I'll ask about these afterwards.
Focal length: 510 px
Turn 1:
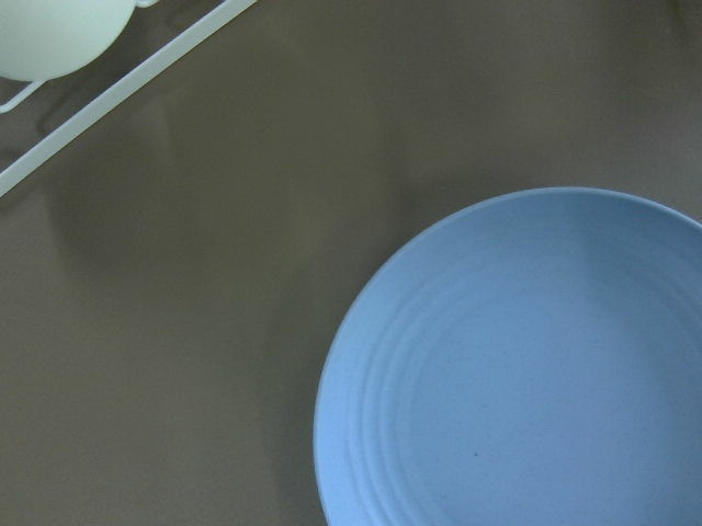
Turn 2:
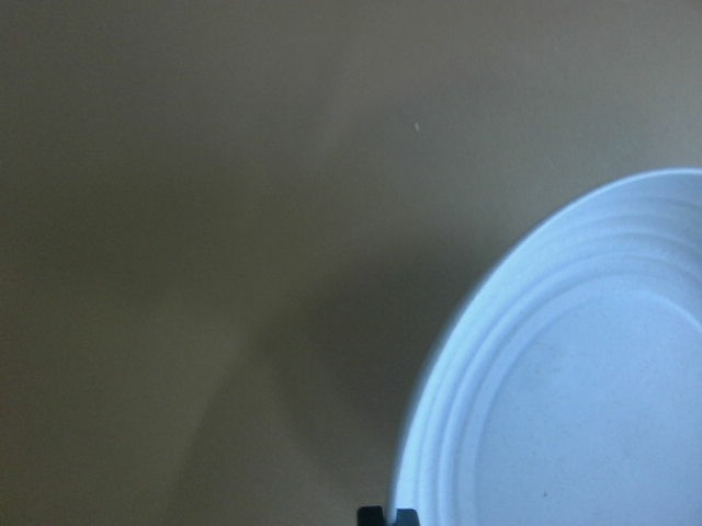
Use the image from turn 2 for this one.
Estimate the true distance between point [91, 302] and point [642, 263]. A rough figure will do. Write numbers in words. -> Twenty-two centimetres
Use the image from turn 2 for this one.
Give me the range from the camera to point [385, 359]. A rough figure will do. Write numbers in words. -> Twenty-three centimetres
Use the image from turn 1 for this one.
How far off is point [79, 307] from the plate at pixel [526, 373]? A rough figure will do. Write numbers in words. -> Twenty-three centimetres
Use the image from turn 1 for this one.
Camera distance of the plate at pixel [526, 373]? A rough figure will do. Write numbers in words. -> Twenty-five centimetres
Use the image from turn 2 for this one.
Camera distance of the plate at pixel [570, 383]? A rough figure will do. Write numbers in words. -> Twenty centimetres
